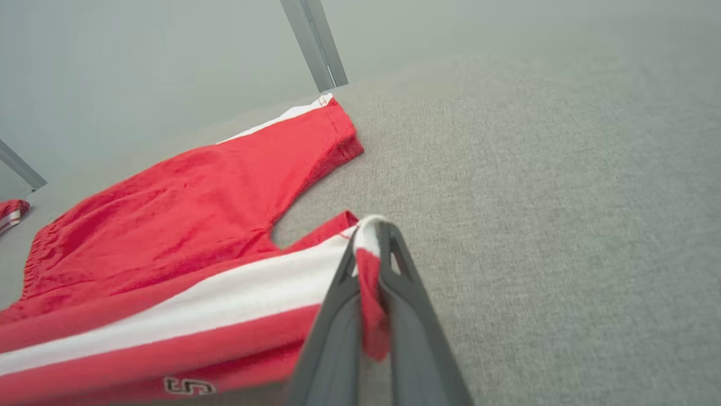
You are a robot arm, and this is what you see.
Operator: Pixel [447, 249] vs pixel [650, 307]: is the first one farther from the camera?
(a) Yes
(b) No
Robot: a
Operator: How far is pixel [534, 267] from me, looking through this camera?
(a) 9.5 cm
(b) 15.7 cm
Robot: b
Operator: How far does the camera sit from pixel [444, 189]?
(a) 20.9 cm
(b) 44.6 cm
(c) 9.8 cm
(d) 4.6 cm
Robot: a
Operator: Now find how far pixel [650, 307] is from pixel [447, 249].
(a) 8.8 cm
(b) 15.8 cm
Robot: a
